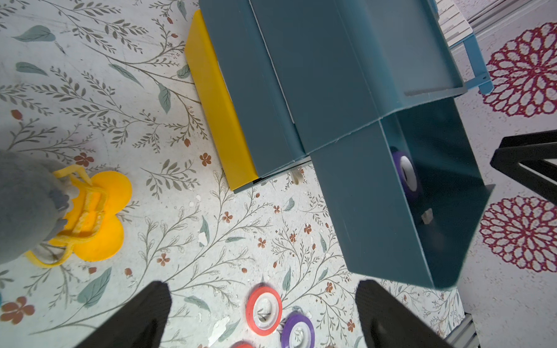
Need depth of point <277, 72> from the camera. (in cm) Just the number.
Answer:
17.1
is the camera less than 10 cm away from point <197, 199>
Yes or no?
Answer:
no
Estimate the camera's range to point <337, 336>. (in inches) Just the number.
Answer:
13.1
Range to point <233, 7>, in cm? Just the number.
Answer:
19.0
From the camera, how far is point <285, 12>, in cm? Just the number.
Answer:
15.2
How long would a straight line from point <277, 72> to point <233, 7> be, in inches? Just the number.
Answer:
3.1
